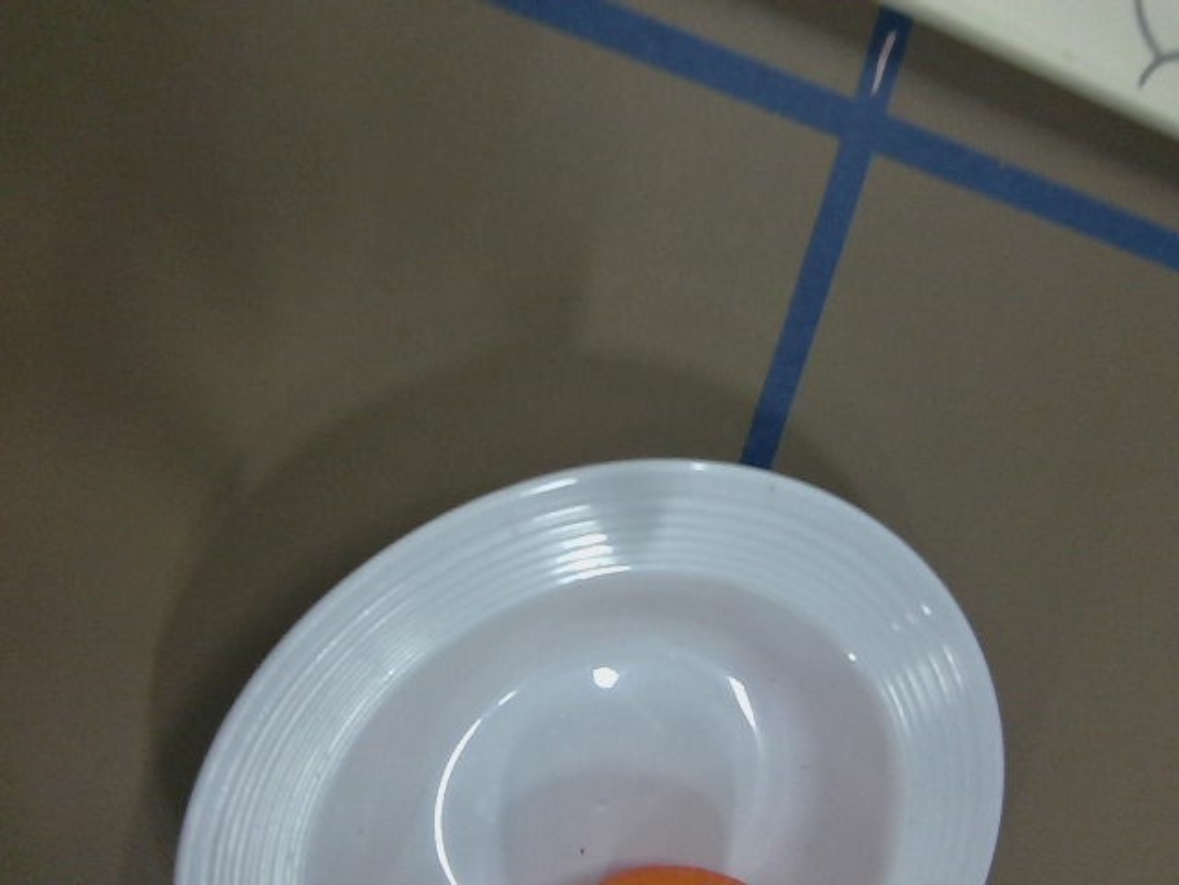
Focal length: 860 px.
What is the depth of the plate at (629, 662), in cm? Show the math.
Actual size ≈ 18.6 cm
Edges: (258, 672), (986, 672)
Apparent size = 986 − 258 = 728 px
Distance from the camera = focal length × actual size ÷ apparent size = 860 × 18.6 ÷ 728 = 22.0 cm
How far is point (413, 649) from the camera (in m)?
0.197
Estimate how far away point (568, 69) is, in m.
0.206
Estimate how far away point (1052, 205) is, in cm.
24.4
